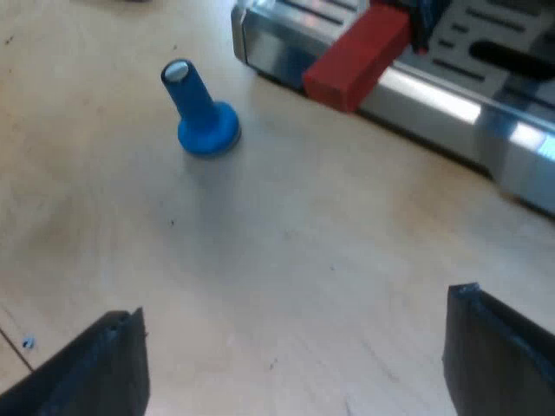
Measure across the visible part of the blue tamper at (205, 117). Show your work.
Actual span ≈ 7.3 cm
Endpoints: (189, 61), (216, 154)
Span in the image = √((216 − 189)² + (154 − 61)²) = 97 px
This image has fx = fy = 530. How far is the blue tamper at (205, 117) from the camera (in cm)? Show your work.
Distance from the camera = focal length × actual span / span in the image = 530 × 7.3 / 97 = 39.9 cm
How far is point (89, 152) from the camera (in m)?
0.456
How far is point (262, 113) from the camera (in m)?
0.433
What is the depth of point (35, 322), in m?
0.381
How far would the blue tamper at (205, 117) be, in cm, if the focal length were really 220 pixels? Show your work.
Distance from the camera = focal length × actual span / span in the image = 220 × 7.3 / 97 = 16.6 cm
